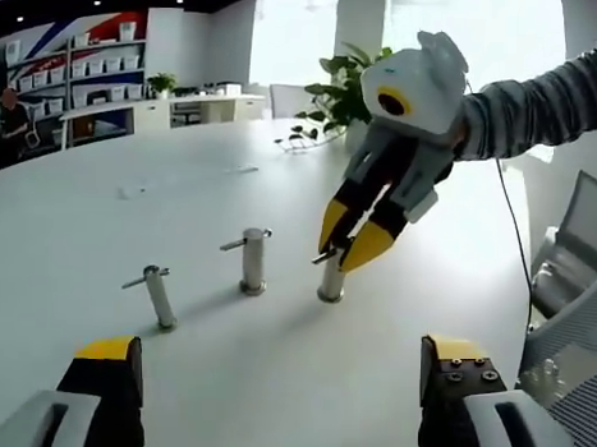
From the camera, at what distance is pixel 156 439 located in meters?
0.116

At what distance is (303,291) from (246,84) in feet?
14.913

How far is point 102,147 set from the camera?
0.691 meters

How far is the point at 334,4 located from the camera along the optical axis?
2.478 m

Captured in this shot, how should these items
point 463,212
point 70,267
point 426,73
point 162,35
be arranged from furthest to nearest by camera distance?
point 162,35, point 463,212, point 70,267, point 426,73

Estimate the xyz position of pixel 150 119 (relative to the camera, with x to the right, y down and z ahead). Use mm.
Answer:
(-1511, -1086, 2352)

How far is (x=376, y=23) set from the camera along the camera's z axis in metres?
2.106

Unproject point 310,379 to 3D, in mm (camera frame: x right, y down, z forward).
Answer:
(11, 119, 182)

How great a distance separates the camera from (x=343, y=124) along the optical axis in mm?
738

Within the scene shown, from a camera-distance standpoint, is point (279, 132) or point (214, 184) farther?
point (279, 132)

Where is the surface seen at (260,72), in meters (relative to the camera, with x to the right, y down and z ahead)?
(-0.558, -2.373, 3.750)

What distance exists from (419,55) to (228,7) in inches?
218.64

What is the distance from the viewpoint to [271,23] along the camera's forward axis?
3.279m

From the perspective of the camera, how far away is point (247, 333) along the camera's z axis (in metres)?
0.214

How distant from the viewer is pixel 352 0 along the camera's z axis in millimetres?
2169

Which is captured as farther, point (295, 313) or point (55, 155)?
point (55, 155)

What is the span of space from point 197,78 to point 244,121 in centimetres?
450.3

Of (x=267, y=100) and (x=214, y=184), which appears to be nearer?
(x=214, y=184)

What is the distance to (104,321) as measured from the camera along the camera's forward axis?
0.189 metres

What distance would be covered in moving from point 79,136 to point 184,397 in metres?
4.792

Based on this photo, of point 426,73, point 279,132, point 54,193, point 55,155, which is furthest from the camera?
point 279,132

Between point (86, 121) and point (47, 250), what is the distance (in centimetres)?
451.8

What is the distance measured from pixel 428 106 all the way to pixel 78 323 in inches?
13.30
